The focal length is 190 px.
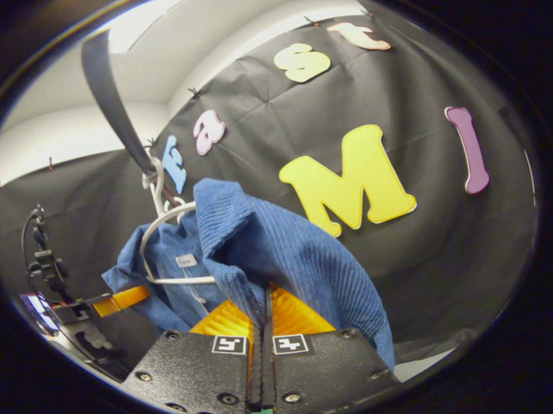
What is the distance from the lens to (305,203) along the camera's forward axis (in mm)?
554

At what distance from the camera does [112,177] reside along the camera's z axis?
858mm

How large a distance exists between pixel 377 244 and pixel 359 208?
12.7 centimetres

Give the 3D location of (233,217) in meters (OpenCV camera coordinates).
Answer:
(-0.029, 0.008, 0.123)

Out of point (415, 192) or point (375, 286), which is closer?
point (415, 192)

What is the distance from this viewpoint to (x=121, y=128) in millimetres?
98

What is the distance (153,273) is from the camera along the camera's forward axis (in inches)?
8.94

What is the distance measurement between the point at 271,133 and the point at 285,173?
0.182 metres

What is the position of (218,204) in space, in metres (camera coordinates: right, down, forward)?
(-0.043, -0.002, 0.134)

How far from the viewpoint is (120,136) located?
0.105m

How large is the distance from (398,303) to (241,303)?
24.45 inches

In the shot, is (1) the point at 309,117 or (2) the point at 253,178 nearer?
(1) the point at 309,117

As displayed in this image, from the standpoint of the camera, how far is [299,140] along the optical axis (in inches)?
21.81

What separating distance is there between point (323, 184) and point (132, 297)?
0.528m

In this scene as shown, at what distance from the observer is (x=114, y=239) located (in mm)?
848

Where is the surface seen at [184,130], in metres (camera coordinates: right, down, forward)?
(-0.508, -0.495, 0.873)

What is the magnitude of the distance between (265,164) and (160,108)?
2.141 metres

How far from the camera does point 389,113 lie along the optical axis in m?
0.388

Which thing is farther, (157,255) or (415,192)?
(415,192)

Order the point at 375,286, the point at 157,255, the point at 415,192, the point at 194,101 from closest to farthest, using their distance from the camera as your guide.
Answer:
the point at 157,255 → the point at 415,192 → the point at 375,286 → the point at 194,101

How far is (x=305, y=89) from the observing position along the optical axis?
52.4 cm

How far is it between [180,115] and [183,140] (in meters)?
0.220

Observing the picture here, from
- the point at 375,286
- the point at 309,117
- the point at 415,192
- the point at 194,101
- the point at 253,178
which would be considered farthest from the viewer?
the point at 194,101
